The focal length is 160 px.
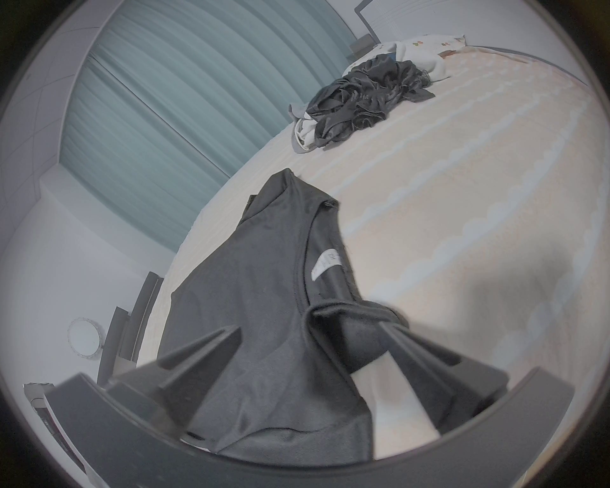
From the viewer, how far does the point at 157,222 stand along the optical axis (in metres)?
1.79

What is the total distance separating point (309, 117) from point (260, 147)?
4.291 feet

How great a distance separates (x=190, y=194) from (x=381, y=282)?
6.896ft

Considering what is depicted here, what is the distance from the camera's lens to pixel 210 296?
279 millimetres

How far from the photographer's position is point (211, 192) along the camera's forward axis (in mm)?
1631

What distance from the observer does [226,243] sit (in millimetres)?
353

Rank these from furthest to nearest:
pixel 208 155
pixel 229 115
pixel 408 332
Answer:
pixel 208 155, pixel 229 115, pixel 408 332

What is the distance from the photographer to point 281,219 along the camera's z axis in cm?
24.8

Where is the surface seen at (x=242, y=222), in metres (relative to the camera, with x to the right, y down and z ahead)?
(-0.134, -0.047, 0.341)

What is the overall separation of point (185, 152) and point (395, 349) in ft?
6.51

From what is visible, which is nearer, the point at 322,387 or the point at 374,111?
the point at 322,387

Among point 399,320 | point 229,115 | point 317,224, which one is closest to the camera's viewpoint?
point 399,320

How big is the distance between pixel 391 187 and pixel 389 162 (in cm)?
5.0

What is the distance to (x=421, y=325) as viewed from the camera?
84mm

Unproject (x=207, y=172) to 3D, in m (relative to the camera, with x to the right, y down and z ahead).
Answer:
(-1.000, -0.740, 1.474)

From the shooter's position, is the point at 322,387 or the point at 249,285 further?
the point at 249,285

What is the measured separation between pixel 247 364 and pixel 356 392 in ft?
0.39

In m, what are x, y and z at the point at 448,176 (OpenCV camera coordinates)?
(0.137, -0.065, 0.119)

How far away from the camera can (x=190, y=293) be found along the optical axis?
0.36m

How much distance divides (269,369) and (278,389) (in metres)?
0.02

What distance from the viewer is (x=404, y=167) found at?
0.16 metres

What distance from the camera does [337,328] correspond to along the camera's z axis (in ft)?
0.34

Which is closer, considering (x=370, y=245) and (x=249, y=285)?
(x=370, y=245)
